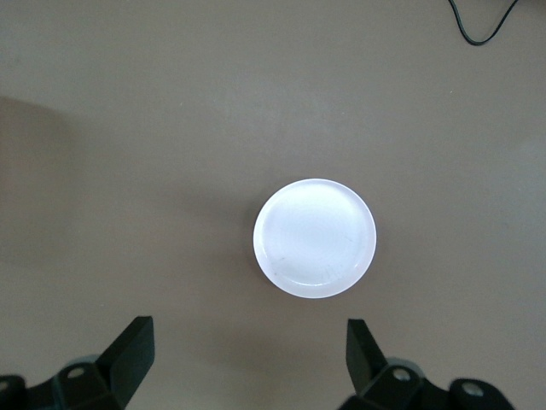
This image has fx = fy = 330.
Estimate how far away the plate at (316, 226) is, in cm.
50.0
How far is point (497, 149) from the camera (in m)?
0.490
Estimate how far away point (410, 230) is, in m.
0.511
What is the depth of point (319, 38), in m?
0.474
